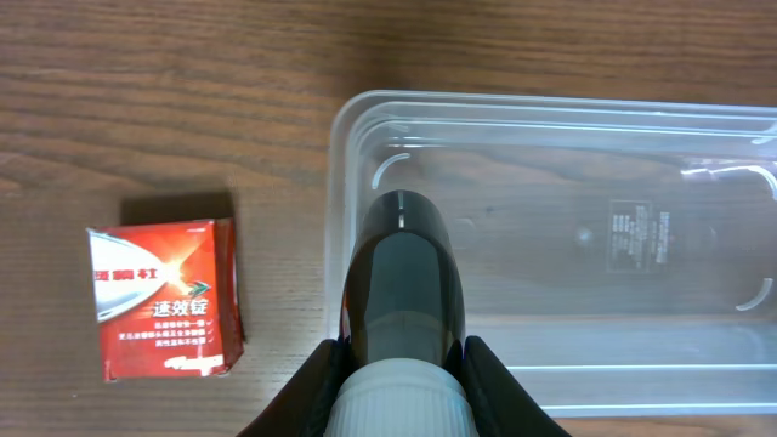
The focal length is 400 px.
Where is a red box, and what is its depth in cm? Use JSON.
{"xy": [163, 265], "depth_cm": 21.1}
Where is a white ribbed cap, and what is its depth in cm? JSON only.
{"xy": [401, 398], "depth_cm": 6.6}
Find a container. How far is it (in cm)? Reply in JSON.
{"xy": [602, 198], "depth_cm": 26.3}
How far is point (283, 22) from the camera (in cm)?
24.0
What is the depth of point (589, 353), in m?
0.269
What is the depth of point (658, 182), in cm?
26.5
